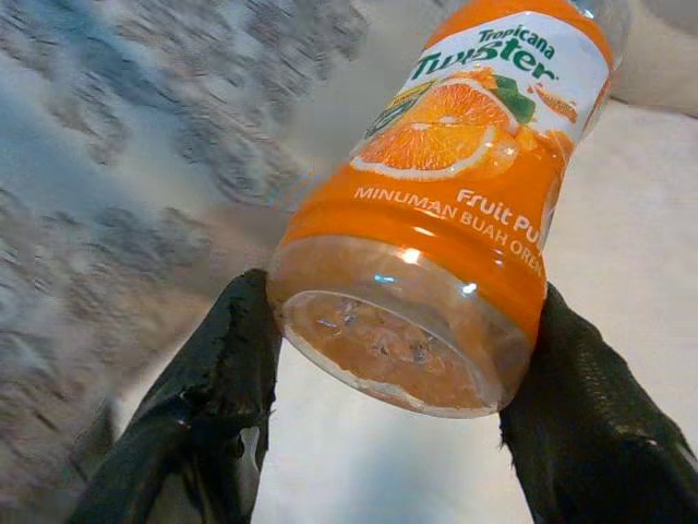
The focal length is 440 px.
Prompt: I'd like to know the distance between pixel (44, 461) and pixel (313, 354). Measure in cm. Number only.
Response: 31.6

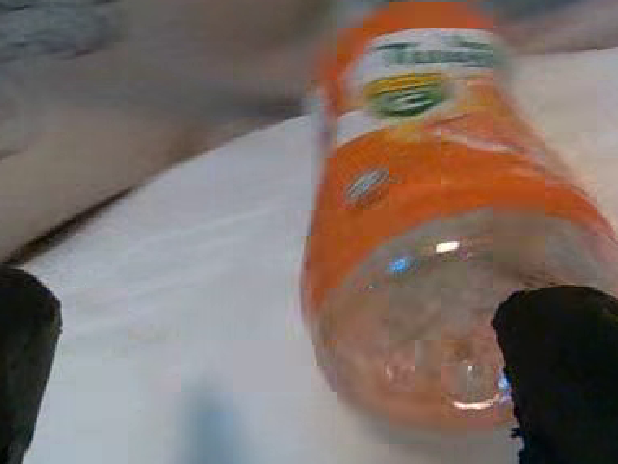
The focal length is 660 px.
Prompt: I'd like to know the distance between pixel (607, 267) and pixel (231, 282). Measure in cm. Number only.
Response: 9.3

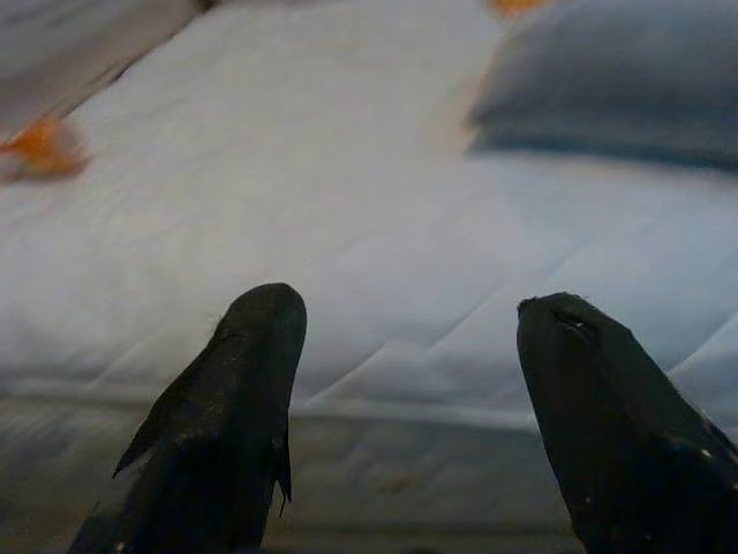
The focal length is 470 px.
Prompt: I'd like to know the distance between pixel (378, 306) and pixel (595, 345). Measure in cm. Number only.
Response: 29.1

